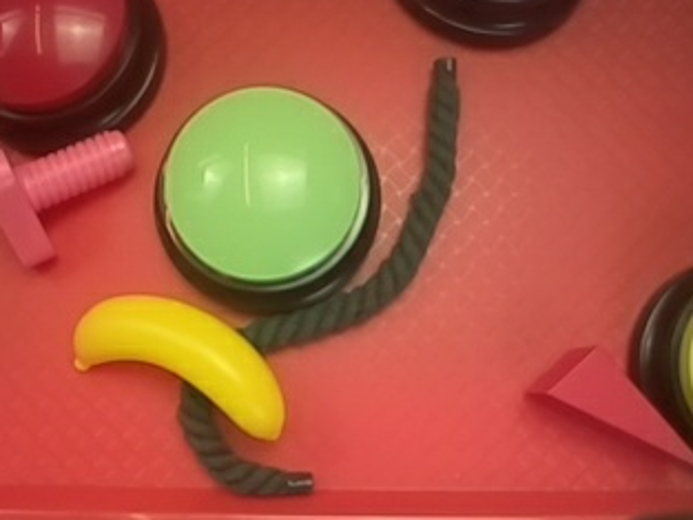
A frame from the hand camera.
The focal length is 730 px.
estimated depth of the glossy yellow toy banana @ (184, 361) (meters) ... 0.257
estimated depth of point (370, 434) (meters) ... 0.276
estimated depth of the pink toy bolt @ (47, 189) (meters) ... 0.272
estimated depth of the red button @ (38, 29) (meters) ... 0.269
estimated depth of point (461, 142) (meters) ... 0.300
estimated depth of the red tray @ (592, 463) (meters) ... 0.276
